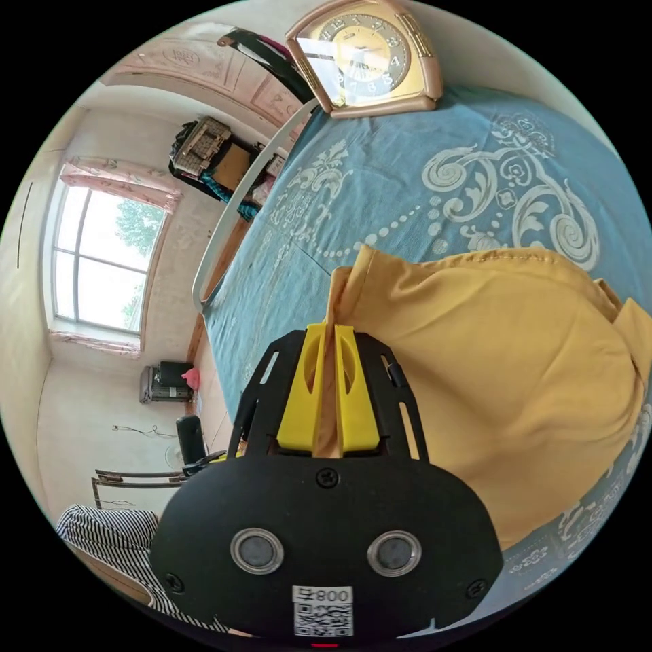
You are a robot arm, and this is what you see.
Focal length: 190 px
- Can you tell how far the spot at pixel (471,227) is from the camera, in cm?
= 15.2
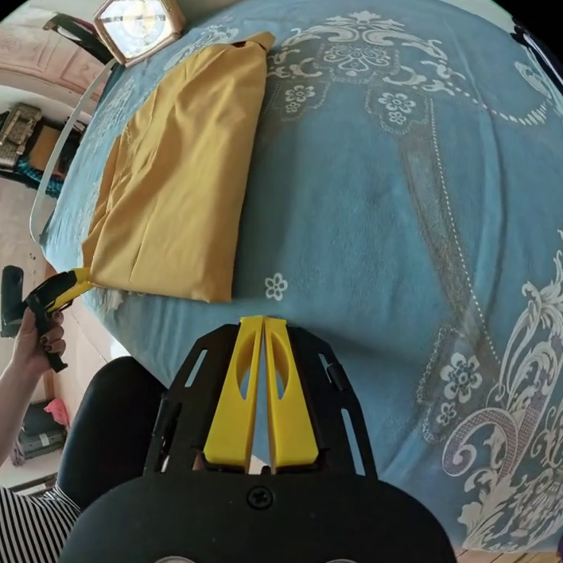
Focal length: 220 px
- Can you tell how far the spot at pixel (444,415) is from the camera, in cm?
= 14.3
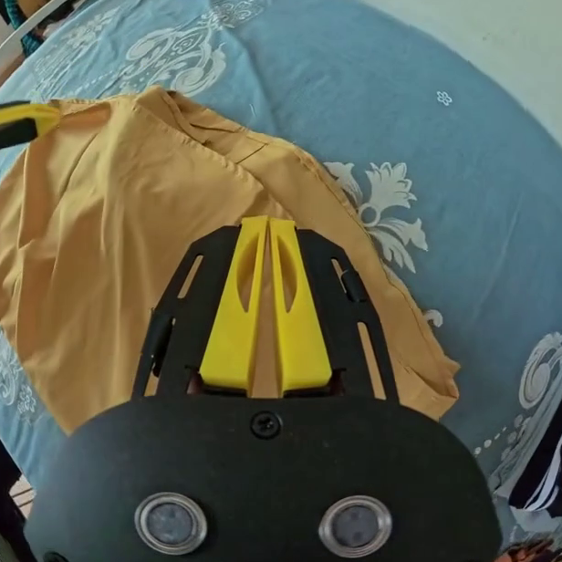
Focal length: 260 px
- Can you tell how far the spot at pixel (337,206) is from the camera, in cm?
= 22.8
